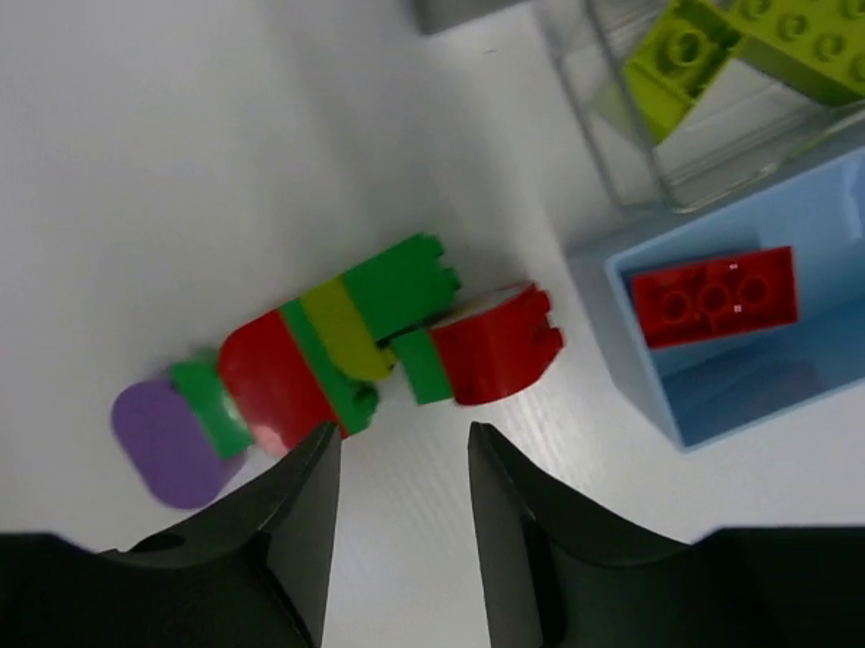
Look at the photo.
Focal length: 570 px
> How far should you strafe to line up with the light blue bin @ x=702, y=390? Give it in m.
Right by 0.123m.
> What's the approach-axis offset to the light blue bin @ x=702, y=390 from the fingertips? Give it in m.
0.059m.
